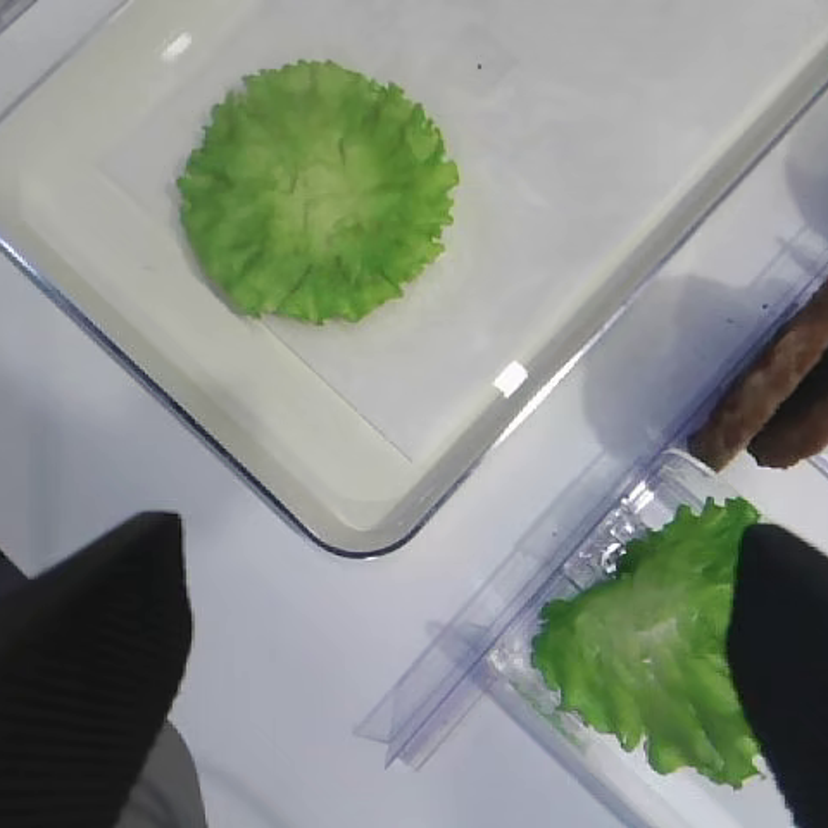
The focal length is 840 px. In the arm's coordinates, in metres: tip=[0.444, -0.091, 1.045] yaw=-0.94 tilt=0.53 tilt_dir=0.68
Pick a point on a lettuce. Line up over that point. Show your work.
Lettuce: at (319, 180)
Where the gripper would land: (482, 529)
Offset right in the image ≈ -0.070 m
Offset up in the image ≈ 0.148 m
Image right, in the arm's axes = (cos(yaw), sin(yaw)) = (cos(-0.94), sin(-0.94)) = (0.590, -0.808)
Image up, in the arm's axes = (-sin(yaw), cos(yaw)) = (0.808, 0.590)
Move = offset right × image right + offset up × image up = -0.070 × (0.590, -0.808) + 0.148 × (0.808, 0.590) = (0.078, 0.144) m
Goal = tip + move = (0.444, -0.091) + (0.078, 0.144) = (0.522, 0.053) m
Length of the move = √(0.078² + 0.144²) = 0.164 m
Already lined up (within 0.02 m)? 0.164 ≥ 0.02, so no
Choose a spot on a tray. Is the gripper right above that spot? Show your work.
Tray: at (595, 128)
Where the gripper would land: (482, 529)
Offset right in the image ≈ 0.051 m
Offset up in the image ≈ 0.180 m
Image right, in the arm's axes = (cos(yaw), sin(yaw)) = (cos(-0.94), sin(-0.94)) = (0.590, -0.808)
Image up, in the arm's axes = (-sin(yaw), cos(yaw)) = (0.808, 0.590)
Move = offset right × image right + offset up × image up = 0.051 × (0.590, -0.808) + 0.180 × (0.808, 0.590) = (0.176, 0.065) m
Goal = tip + move = (0.444, -0.091) + (0.176, 0.065) = (0.620, -0.026) m
Length of the move = √(0.176² + 0.065²) = 0.188 m
Lined up (within 0.02 m)? 0.188 ≥ 0.02, so no
